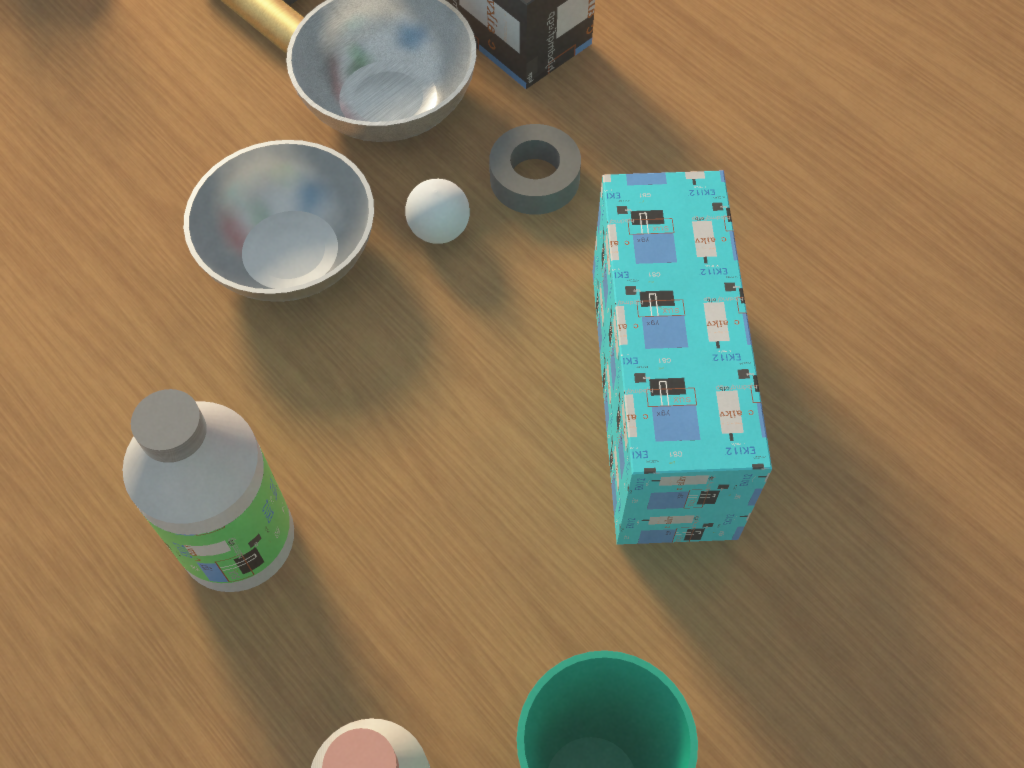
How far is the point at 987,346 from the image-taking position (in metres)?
0.683

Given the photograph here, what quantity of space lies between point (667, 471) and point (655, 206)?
155 mm

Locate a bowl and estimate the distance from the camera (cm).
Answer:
(382, 65), 78.6 cm

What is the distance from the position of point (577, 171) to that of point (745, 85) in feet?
0.490

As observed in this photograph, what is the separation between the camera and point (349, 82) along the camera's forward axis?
2.554 ft

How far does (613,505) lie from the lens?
2.078 ft

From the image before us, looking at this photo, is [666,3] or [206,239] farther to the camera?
[666,3]

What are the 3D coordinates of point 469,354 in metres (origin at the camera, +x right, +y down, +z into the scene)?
(-0.025, -0.018, 0.682)

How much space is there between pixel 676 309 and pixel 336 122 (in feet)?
0.871

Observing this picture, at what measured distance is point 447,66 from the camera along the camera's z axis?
30.38 inches

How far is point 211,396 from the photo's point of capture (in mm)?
669

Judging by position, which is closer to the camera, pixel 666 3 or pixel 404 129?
pixel 404 129

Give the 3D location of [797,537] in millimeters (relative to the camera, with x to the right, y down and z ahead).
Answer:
(157, 84, 626)

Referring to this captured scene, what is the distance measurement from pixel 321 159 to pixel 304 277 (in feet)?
0.246

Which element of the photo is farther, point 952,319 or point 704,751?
point 952,319

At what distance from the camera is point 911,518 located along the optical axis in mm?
631

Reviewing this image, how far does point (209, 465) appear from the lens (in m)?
0.517

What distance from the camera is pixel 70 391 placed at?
2.203 feet
